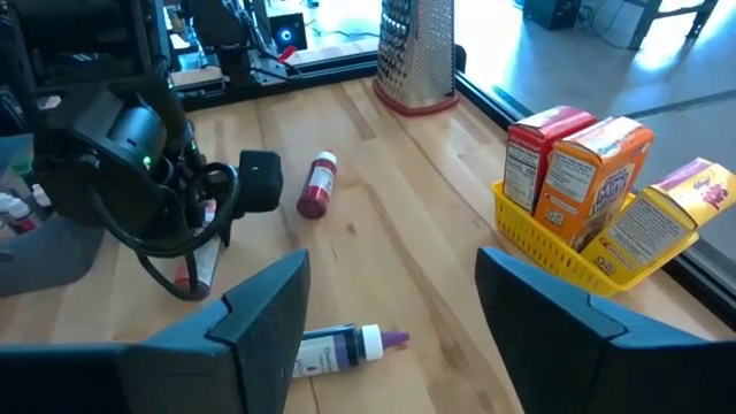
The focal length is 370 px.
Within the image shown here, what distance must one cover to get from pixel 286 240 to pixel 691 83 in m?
2.949

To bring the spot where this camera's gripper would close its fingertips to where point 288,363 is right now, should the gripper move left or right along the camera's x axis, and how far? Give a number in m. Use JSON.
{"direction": "left", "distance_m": 0.028}

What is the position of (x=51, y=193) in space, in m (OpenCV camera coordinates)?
(-0.183, -0.005, 0.216)

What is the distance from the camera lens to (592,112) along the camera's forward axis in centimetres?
213.0

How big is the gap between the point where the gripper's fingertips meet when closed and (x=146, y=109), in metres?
0.219

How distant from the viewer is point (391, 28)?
0.573 m

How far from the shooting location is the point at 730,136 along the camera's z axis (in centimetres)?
189.8

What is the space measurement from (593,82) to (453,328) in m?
2.634

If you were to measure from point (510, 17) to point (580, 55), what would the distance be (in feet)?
2.934

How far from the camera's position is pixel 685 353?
4.6 cm

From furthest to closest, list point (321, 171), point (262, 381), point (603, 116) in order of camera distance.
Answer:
1. point (603, 116)
2. point (321, 171)
3. point (262, 381)

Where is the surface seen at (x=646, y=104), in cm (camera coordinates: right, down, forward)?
(164.7, -57.9, 217.1)

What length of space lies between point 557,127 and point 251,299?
1.108 ft

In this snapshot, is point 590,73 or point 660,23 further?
point 660,23

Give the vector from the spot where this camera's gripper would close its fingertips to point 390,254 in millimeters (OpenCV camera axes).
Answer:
(16, 37, 293)

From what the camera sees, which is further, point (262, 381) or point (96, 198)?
point (96, 198)

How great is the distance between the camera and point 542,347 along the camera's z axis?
2.96 inches

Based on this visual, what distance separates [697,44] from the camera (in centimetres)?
273.3

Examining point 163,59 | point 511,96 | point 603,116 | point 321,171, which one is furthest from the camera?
point 511,96

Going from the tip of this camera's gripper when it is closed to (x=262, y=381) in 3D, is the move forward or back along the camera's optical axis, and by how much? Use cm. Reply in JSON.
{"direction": "back", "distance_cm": 3.9}

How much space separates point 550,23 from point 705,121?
1.487 metres

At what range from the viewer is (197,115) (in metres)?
0.642

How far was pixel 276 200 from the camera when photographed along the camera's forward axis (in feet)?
1.181

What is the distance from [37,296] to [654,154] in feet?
7.545

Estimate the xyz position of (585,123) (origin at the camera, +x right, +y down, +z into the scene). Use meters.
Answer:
(0.200, -0.072, 0.338)

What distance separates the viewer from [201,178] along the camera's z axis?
1.075 ft

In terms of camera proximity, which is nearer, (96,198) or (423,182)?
(96,198)
